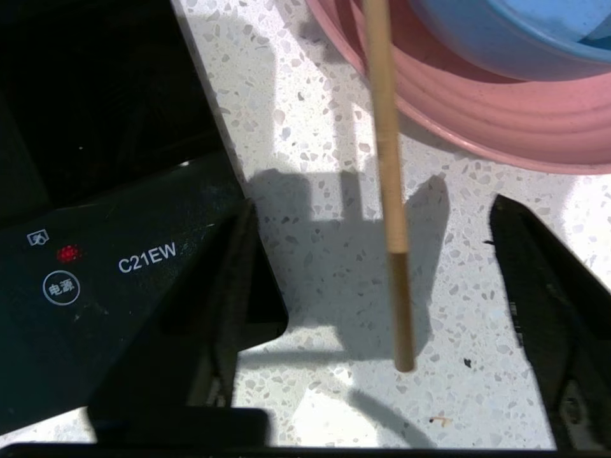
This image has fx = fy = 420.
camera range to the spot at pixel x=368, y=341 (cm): 15.4
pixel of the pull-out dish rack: not in frame
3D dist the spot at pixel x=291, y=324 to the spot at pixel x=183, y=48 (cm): 10.2
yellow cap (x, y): no yellow cap in view
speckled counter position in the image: x=319, y=82
